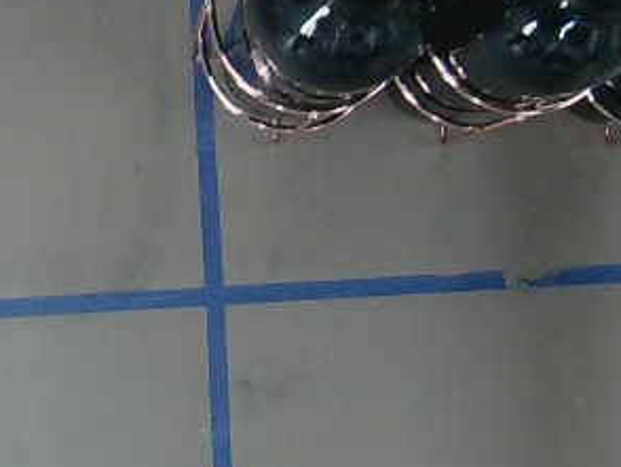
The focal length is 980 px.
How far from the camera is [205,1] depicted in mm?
487

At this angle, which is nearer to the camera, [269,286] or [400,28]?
[400,28]

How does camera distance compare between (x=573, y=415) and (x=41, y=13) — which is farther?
(x=573, y=415)

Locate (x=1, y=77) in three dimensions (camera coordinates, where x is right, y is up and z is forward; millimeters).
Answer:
(-158, 81, 492)

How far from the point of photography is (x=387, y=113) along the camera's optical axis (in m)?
0.525

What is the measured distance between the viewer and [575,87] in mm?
382

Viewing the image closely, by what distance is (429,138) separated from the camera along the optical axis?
1.732ft

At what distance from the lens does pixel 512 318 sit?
53.3 centimetres

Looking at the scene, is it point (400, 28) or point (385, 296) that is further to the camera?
point (385, 296)

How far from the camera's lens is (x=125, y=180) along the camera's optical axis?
1.644ft

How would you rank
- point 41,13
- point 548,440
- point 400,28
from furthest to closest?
point 548,440 > point 41,13 > point 400,28

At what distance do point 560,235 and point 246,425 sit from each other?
7.63 inches

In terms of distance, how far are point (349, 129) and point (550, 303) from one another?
140 mm

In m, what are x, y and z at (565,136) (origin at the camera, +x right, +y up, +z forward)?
(0.132, 0.050, 0.540)

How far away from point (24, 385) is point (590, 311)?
0.987ft

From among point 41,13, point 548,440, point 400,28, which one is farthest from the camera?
point 548,440

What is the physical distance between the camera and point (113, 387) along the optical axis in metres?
0.497

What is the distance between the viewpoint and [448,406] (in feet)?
1.724

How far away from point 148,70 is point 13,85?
0.070 meters

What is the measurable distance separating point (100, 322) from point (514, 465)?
232mm

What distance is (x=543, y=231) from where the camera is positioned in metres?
0.537

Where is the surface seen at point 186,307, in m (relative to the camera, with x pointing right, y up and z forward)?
(-0.064, -0.038, 0.504)

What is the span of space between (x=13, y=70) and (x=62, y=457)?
20.2cm
